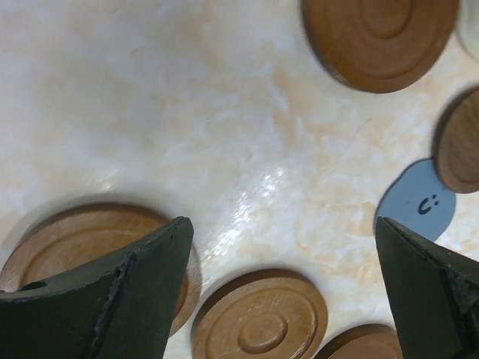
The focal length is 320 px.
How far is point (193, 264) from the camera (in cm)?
21.0
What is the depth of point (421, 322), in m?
0.098
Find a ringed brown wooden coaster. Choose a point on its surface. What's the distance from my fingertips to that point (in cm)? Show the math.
Where the fingertips would meet: pixel (282, 221), depth ≈ 14.9 cm
Ringed brown wooden coaster: pixel (262, 317), depth ≈ 24.6 cm
Forward = object depth - fingertip depth = 24.6 - 14.9 = 9.7 cm
Right of the fingertips ≈ -1.5 cm
Down from the fingertips ≈ 8.6 cm
Distance = √(forward² + right² + down²) = √(9.7² + (-1.5)² + 8.6²) = 13.0 cm
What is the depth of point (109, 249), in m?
0.186
